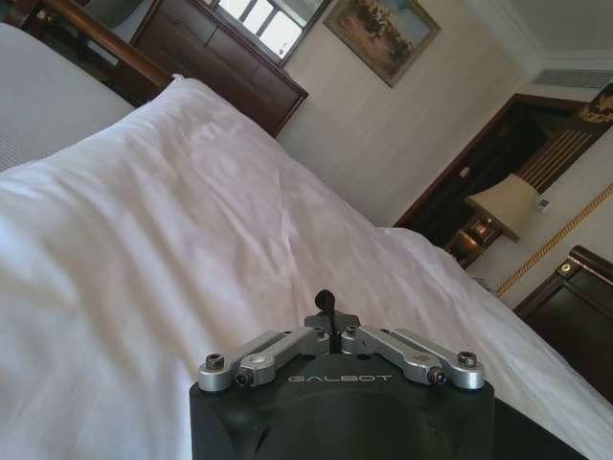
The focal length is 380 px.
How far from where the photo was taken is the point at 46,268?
24.2 cm

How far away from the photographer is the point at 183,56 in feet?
8.304

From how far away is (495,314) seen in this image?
128.7 centimetres

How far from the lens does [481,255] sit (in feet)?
8.916

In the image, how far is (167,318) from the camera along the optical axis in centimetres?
28.8

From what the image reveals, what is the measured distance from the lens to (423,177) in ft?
12.143

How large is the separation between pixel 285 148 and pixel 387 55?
1.155 meters

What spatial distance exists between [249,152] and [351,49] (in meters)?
2.614

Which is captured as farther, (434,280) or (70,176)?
(434,280)

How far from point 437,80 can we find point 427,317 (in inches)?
120.77

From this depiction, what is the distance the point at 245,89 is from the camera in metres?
2.681

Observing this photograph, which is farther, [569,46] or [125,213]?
[569,46]

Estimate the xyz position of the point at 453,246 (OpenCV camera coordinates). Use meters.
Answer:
(1.006, 0.078, 2.625)

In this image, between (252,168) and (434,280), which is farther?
(434,280)

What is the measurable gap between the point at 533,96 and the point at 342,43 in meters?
1.695

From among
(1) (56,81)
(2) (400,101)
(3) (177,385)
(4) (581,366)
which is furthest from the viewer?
(2) (400,101)

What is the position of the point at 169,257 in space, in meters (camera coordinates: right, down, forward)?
(-0.133, 0.021, 0.361)

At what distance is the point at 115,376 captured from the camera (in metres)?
0.215

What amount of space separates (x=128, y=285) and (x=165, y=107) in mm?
651

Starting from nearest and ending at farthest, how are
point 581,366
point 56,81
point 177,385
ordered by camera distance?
1. point 177,385
2. point 56,81
3. point 581,366

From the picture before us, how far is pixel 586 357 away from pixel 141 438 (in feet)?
7.360

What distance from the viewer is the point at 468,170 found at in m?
3.591

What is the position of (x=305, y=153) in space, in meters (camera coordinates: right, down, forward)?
(-0.033, -0.738, 3.421)
